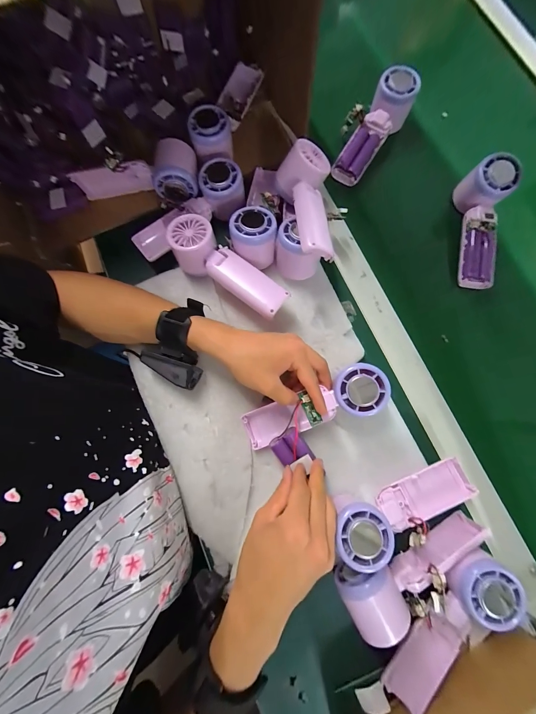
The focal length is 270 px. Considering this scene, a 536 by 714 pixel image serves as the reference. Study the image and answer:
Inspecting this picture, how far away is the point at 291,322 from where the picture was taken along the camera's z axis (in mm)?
354

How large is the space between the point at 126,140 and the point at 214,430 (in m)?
0.436

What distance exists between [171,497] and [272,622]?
5.55 inches

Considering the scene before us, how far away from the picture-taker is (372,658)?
0.290m

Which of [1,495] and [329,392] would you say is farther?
[329,392]

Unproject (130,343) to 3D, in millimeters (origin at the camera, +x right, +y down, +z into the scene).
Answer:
(-169, -17, 329)

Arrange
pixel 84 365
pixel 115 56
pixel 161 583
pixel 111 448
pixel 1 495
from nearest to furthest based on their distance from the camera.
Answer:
pixel 1 495 → pixel 161 583 → pixel 111 448 → pixel 84 365 → pixel 115 56

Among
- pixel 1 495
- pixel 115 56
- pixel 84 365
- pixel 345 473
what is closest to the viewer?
pixel 1 495

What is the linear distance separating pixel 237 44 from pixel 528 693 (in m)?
0.871

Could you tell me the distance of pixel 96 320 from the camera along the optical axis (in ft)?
1.005

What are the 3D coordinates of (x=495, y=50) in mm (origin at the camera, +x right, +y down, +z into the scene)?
(493, -664, 577)

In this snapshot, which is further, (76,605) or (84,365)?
(84,365)

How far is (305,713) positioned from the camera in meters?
0.281

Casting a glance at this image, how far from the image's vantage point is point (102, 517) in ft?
0.686

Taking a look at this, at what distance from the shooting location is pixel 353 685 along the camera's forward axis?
0.285 metres

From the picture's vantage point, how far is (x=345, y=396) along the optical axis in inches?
11.33

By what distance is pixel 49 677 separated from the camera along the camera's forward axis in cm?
14.6

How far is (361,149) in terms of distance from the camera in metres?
0.395

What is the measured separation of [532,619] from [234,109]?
0.696 meters

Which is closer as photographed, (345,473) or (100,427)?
(100,427)

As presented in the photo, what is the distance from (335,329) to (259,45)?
18.71 inches

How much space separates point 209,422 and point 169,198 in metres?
0.305

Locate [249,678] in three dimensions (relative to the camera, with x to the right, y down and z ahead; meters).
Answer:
(-0.015, 0.260, 0.221)
